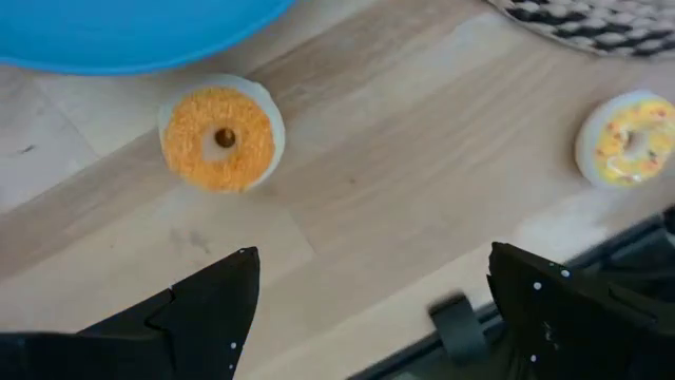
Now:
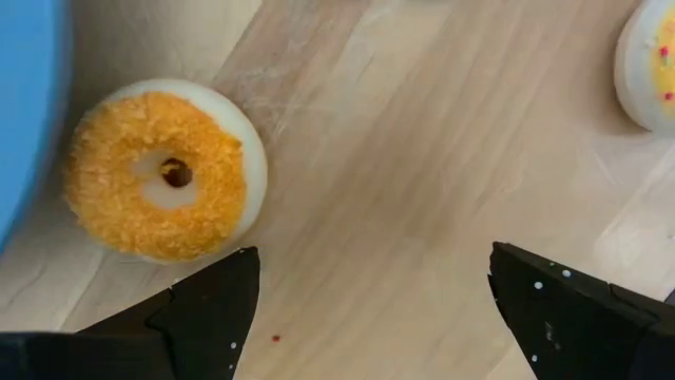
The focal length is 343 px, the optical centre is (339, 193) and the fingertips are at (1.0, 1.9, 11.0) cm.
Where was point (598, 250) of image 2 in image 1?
[516, 231]
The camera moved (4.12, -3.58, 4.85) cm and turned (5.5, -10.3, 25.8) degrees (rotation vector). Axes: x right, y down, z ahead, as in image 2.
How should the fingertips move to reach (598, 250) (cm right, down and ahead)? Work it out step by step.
Same point in image 1: (516, 231)
Lens distortion: small
With the camera's turn undone = (516, 231) rotated by (-5.5, 10.3, -25.8) degrees = (609, 164)
Disparity in y = 164 − 250 = -86 px
Pixels from centre = 164 − 193 = -29 px
Depth = (focal length × move down − pixels from centre × move ahead) / disparity = (343 × (-3.58) − (-29) × 4.85) / (-86) = (-1227.94 − (-140.65)) / (-86) = -1087.29 / (-86) = 12.6 cm
Right of the camera = (x − centre x) × depth / focal length = (598 − 339) × 12.6 / 343 = 9.5 cm
Down from the camera = (y − centre y) × depth / focal length = (250 − 193) × 12.6 / 343 = 2.1 cm
From the fingertips = (right, down, depth) − fingertips = (9.5, 2.1, 12.6) − (1.0, 1.9, 11.0) = (8.5, 0.2, 1.6) cm
Between the fingers? no
